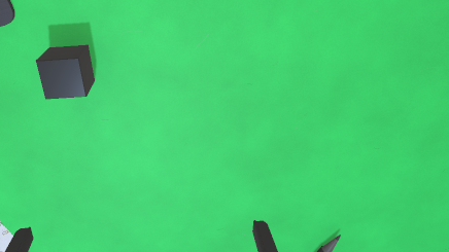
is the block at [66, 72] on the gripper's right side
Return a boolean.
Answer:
false
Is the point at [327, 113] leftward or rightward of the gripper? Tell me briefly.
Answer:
Should be right.
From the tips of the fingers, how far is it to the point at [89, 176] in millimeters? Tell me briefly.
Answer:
157 mm away.
